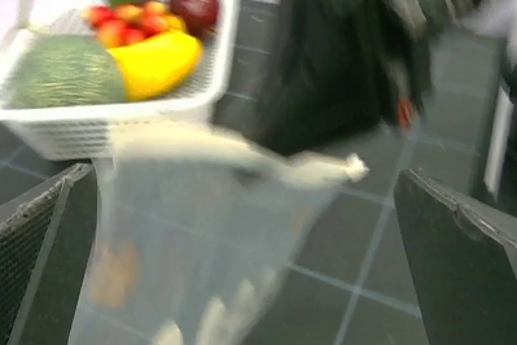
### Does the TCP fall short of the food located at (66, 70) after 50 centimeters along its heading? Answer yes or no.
No.

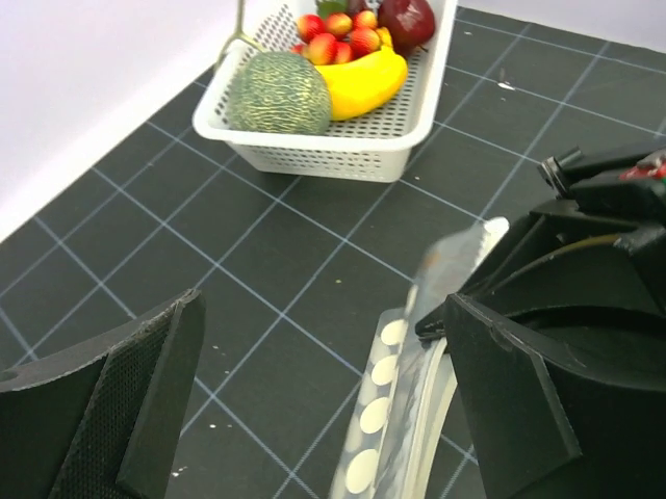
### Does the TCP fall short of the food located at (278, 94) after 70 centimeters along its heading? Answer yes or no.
No.

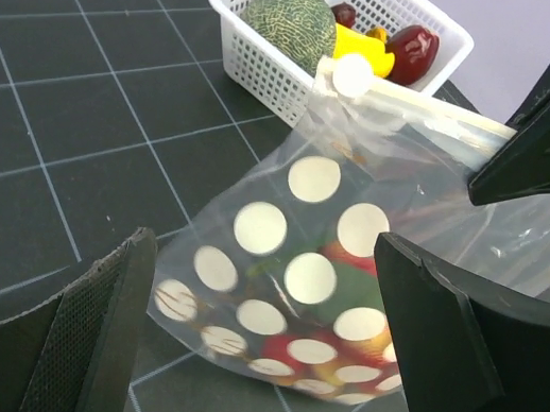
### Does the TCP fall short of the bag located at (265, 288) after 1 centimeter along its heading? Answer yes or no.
Yes.

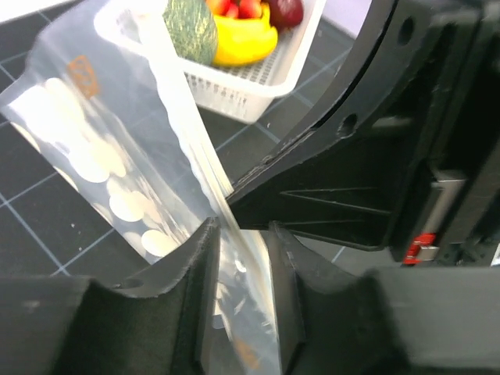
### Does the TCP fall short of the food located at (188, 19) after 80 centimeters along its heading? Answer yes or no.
No.

